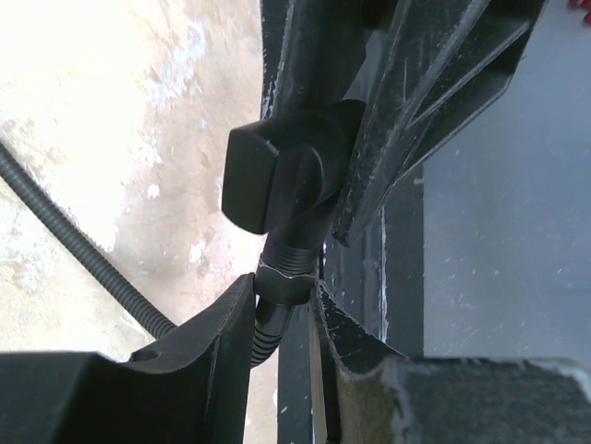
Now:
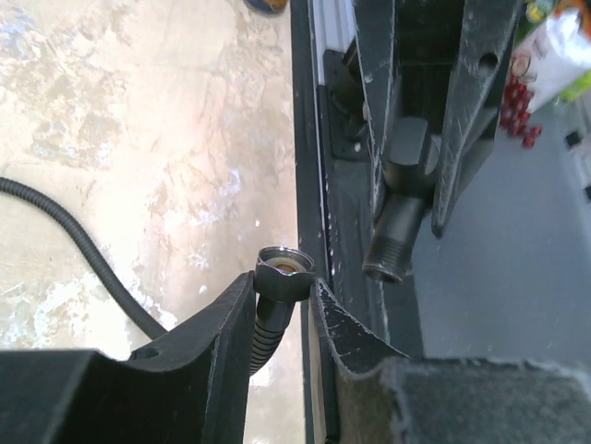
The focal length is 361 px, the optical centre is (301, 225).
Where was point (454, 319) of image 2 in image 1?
[463, 239]
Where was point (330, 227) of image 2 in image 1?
hidden
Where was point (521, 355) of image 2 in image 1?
[527, 281]
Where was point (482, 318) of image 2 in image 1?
[494, 239]
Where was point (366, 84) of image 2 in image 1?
moved
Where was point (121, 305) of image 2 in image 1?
[38, 209]
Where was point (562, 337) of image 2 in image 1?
[574, 262]
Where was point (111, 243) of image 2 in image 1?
[15, 122]
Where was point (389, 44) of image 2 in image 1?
moved
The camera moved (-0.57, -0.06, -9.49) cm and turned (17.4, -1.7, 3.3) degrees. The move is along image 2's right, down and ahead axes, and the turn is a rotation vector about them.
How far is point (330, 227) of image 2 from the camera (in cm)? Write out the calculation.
Match in image 1: hidden, so can't triangulate
Depth by eye ≈ 45.4 cm
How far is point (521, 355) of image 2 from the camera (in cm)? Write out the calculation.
Match in image 1: (527, 281)
Lens distortion: small
With the camera's turn undone = (527, 281) rotated by (-17.4, 1.7, -3.3) degrees = (572, 389)
Disparity in x = 572 − 521 = 51 px
Pixels from centre = 572 − 301 = 271 px
Depth = (focal length × move right − pixels from centre × move ahead) ÷ disparity = (361 × (-0.57) − 271 × (-9.49)) ÷ 51 = (-205.77 − (-2571.79)) ÷ 51 = 2366.02 ÷ 51 = 46.4 cm
